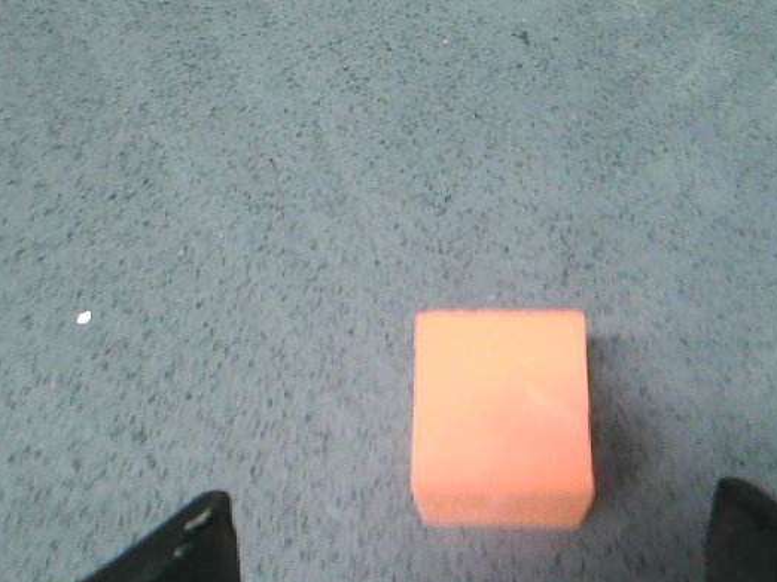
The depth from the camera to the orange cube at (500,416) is 0.24 m.
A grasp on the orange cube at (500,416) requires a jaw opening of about 0.06 m.
